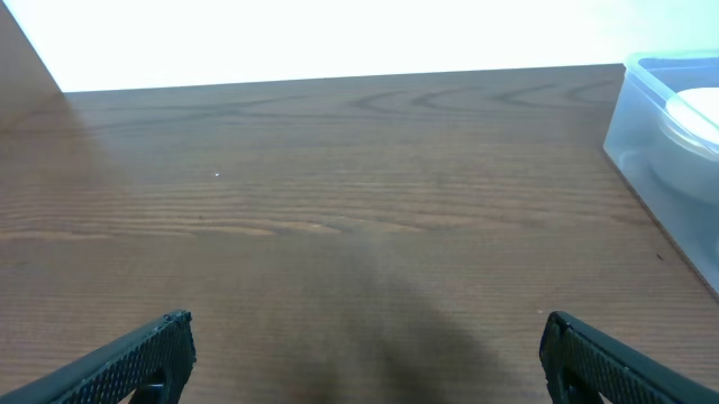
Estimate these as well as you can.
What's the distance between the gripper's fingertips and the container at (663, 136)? roughly 316 mm
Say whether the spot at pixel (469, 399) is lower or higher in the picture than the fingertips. lower
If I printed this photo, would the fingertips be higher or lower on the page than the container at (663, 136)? lower
